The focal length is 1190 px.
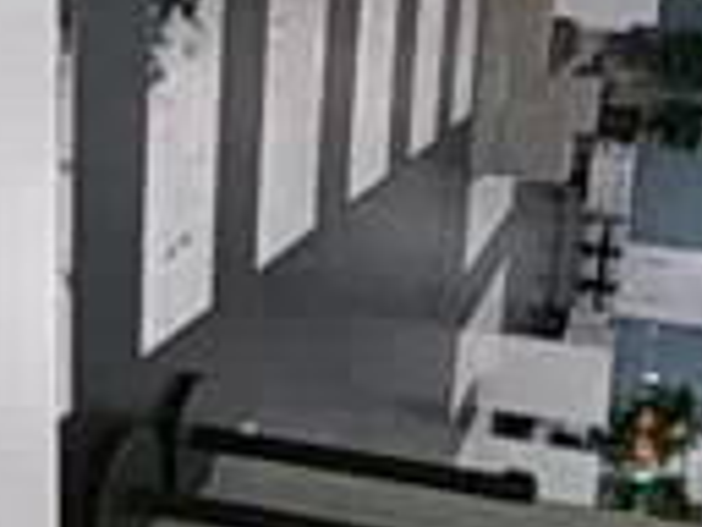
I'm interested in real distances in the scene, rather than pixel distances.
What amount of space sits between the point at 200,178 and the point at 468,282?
14.873 feet

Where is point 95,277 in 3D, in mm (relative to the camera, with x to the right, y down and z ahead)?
(-522, 24, 2459)

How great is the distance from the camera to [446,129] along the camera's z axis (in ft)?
19.491

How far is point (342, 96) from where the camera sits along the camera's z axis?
4.015 meters

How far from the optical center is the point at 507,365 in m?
7.865

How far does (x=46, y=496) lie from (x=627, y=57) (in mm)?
14246

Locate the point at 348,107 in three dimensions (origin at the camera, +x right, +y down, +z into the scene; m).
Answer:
(-0.010, -0.545, 4.086)

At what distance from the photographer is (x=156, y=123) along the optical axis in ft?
8.648

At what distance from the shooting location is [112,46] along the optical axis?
237.1 centimetres

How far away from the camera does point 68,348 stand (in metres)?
2.381

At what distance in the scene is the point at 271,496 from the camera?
3.344 metres

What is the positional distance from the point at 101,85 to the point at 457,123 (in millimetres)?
4089

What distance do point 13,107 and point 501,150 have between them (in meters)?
6.301

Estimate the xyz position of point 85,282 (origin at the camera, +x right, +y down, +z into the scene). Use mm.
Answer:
(-533, 35, 2407)

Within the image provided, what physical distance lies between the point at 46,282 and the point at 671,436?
1070.5cm

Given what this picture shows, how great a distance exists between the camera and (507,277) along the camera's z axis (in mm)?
9353

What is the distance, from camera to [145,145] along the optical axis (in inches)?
102.00
